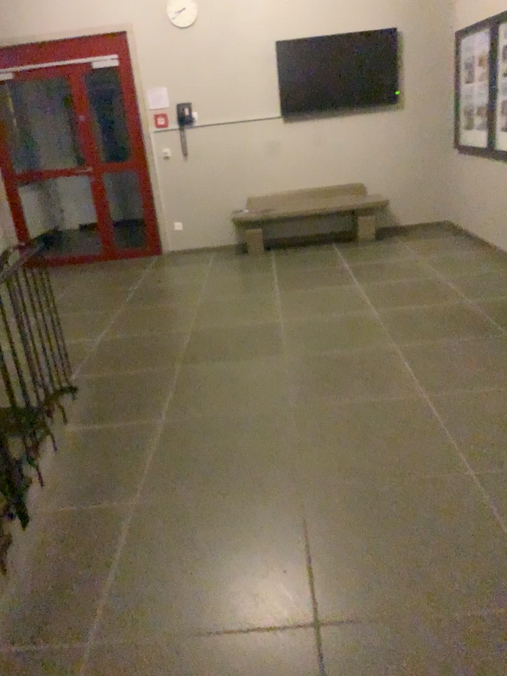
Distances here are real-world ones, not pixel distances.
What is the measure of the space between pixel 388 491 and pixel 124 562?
3.37 ft

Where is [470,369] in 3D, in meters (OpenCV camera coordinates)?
(1.19, 0.21, 3.12)

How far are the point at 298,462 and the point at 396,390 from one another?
80cm

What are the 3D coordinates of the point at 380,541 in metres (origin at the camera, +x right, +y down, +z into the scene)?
(0.45, 0.73, 1.98)

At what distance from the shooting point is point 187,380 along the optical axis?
3398 mm

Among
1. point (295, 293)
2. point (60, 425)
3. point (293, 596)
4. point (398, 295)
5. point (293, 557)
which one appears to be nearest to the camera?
point (293, 596)

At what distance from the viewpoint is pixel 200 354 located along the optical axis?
3766mm

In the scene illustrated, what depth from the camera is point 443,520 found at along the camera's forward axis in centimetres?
204

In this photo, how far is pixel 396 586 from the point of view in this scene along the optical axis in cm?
179

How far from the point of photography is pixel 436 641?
159cm

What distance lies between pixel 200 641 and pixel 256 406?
1.44 m

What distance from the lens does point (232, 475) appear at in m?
2.44

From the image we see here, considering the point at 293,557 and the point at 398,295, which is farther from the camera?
the point at 398,295

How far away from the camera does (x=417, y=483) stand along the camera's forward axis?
2252 mm

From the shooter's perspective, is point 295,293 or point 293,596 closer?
point 293,596

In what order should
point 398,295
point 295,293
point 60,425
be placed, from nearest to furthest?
1. point 60,425
2. point 398,295
3. point 295,293

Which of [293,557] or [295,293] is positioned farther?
[295,293]

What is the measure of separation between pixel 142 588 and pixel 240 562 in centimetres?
34

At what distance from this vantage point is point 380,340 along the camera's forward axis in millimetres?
3646

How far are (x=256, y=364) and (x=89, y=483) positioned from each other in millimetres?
1341

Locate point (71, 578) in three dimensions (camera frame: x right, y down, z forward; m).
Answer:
(-0.63, 0.86, 1.97)

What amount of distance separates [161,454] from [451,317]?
7.46ft

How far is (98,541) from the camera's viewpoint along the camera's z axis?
7.00ft
